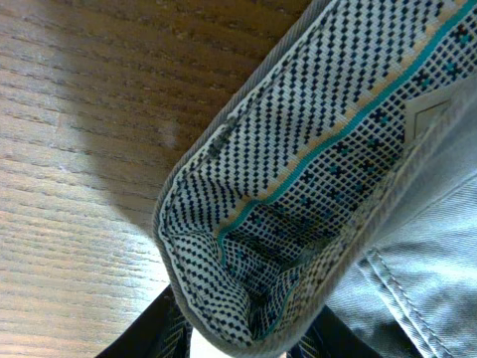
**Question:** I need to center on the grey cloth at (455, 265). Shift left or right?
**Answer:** right

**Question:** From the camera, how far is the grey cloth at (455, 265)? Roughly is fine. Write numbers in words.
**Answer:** ninety-one millimetres

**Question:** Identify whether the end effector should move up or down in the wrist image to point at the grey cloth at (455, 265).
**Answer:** up

